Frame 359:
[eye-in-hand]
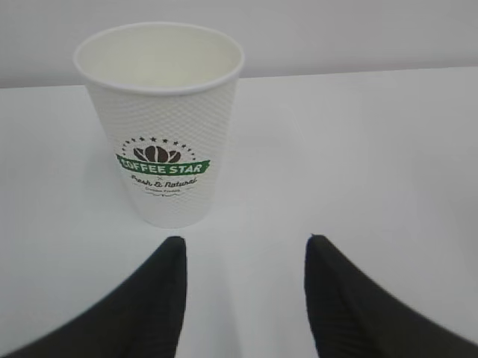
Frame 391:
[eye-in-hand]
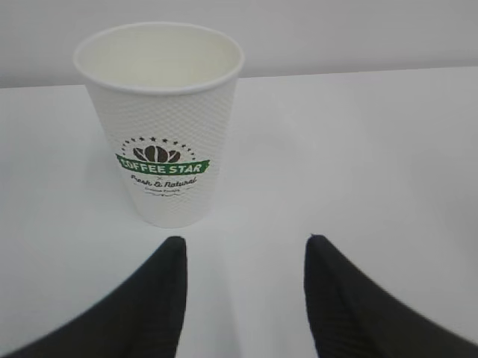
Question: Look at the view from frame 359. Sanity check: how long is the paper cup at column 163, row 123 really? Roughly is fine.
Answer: 12 cm

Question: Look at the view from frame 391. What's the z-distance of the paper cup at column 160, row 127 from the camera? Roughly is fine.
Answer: 19 cm

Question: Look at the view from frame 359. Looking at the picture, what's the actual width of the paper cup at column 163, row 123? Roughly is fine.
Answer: 8 cm

